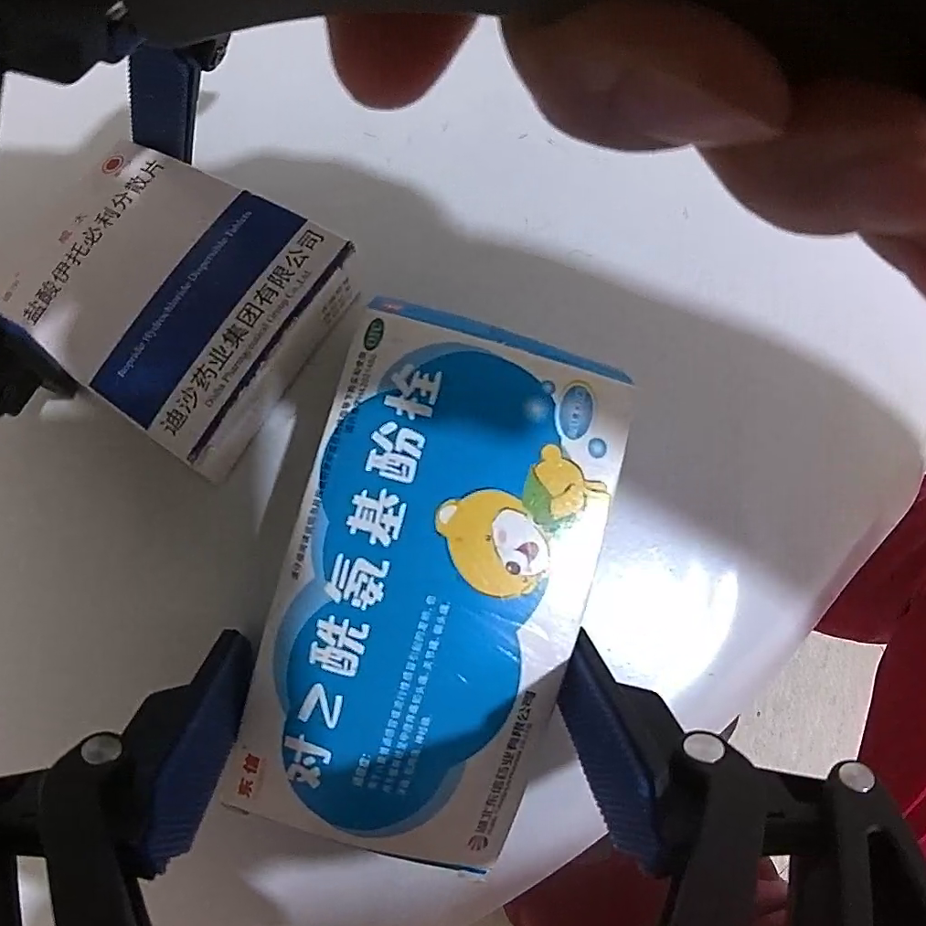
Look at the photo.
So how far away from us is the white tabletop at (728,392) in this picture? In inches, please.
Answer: ~5.4 inches
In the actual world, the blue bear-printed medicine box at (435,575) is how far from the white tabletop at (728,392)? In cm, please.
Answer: ~10.2 centimeters
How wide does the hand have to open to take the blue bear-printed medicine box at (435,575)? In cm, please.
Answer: ~5.8 centimeters
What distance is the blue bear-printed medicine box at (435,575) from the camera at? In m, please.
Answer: ~0.102 meters
